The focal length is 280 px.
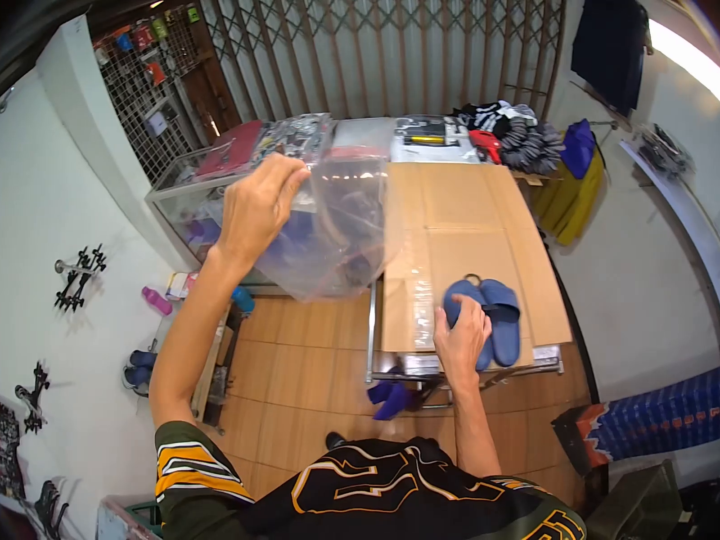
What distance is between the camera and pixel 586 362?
4.072ft

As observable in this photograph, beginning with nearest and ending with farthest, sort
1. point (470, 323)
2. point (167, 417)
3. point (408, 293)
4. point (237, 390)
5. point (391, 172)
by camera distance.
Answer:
point (167, 417), point (470, 323), point (408, 293), point (391, 172), point (237, 390)

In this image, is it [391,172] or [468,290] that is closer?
[468,290]

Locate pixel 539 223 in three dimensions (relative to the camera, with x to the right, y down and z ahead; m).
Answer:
(1.236, -0.328, 1.597)

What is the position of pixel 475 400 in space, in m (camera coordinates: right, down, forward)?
(0.190, 0.211, 0.387)

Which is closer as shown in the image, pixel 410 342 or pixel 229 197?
pixel 229 197

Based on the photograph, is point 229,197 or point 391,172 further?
point 391,172

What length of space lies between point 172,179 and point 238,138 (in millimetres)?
606

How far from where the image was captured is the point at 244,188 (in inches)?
10.37

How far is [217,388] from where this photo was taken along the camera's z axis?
1.369 metres

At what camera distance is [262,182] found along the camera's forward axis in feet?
0.856

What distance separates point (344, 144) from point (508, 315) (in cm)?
105.2

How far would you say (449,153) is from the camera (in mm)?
1033

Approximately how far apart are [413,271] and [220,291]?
52.6cm

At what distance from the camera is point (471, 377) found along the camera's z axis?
1.323 ft

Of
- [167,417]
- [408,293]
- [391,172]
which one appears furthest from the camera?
[391,172]

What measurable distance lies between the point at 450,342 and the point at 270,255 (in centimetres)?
130.0

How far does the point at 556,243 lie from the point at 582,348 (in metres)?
0.735

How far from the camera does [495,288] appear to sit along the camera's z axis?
0.621 meters

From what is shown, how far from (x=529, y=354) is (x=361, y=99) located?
2070 millimetres

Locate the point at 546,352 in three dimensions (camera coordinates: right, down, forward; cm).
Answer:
(46.6, 20.2, 55.1)

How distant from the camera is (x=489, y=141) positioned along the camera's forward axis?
3.265 ft

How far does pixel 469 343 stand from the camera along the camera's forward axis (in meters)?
0.416
